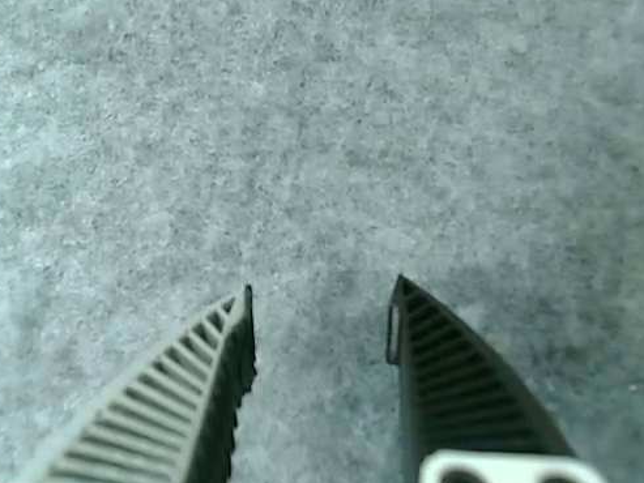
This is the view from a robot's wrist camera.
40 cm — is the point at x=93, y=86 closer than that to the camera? yes
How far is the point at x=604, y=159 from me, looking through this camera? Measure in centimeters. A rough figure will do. roughly 14 cm
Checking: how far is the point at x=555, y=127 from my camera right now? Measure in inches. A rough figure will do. roughly 6 in
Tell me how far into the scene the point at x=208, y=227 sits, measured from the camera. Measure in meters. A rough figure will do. roughly 0.15 m
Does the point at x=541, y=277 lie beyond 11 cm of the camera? yes
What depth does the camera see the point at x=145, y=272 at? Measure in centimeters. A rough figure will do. roughly 15 cm
